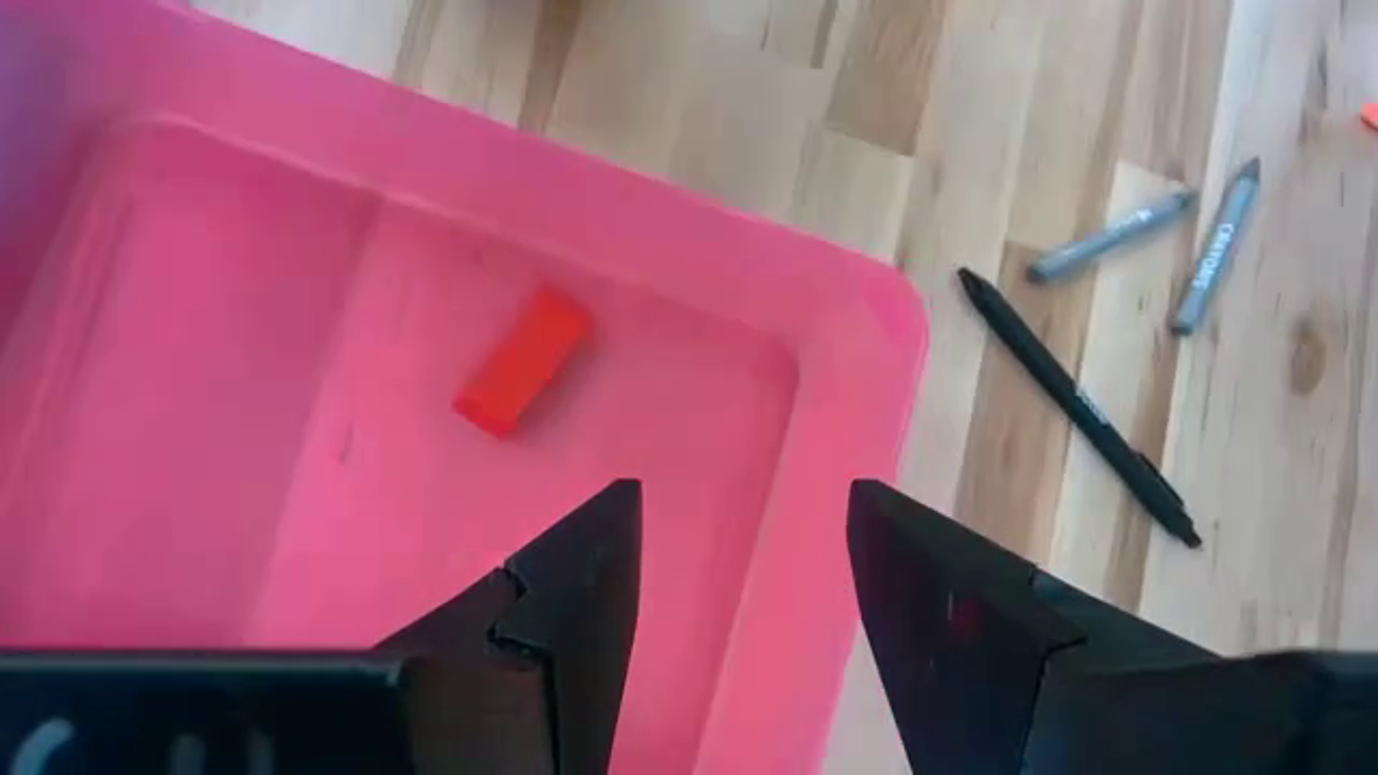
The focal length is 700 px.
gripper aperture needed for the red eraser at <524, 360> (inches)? 0.8
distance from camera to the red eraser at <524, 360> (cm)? 22.6
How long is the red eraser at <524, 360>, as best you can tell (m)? 0.051
